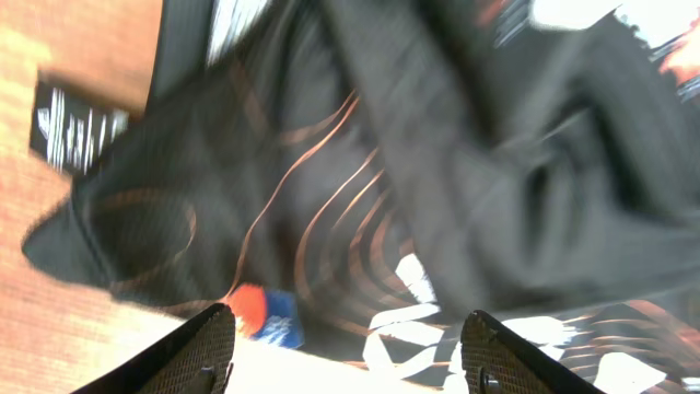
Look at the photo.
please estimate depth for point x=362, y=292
15.5 centimetres
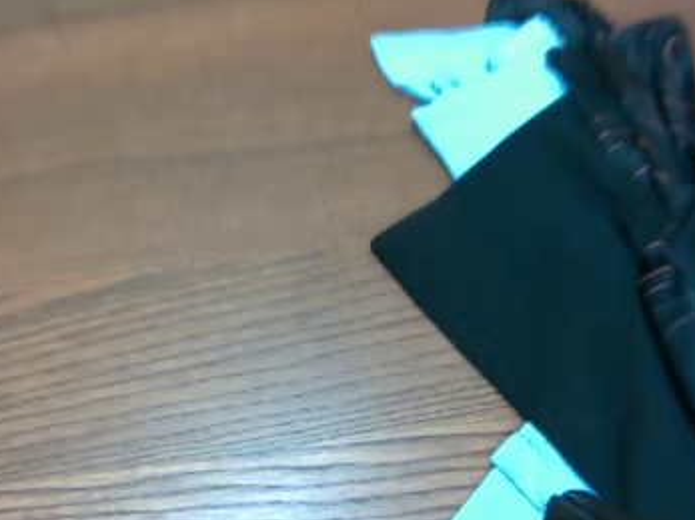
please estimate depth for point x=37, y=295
37.7 centimetres
